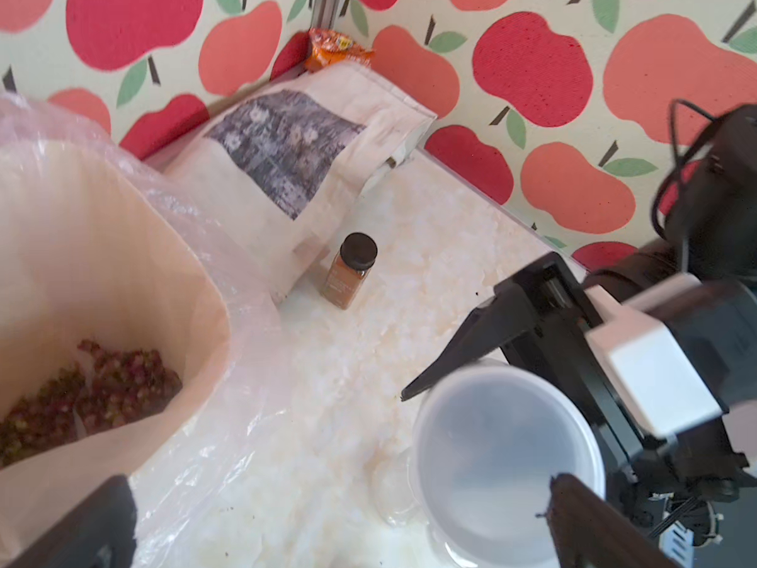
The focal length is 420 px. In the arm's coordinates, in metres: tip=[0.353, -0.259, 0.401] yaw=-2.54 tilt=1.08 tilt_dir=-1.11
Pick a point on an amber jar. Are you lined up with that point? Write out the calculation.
Amber jar: pixel (358, 250)
Spot straight below the gripper: (243, 543)
Offset right in the image ≈ 0.092 m
Offset up in the image ≈ 0.265 m
Image right, in the arm's axes = (cos(yaw), sin(yaw)) = (cos(-2.54), sin(-2.54)) = (-0.824, -0.566)
Image up, in the arm's axes = (-sin(yaw), cos(yaw)) = (0.566, -0.824)
Move = offset right · image right + offset up · image up = 0.092 · (-0.824, -0.566) + 0.265 · (0.566, -0.824) = (0.074, -0.270) m
Target = tip + move = (0.353, -0.259) + (0.074, -0.270) = (0.427, -0.529) m
Length of the move = √(0.074² + (-0.270)²) = 0.280 m
Lined up (within 0.02 m)? 0.280 ≥ 0.02, so no
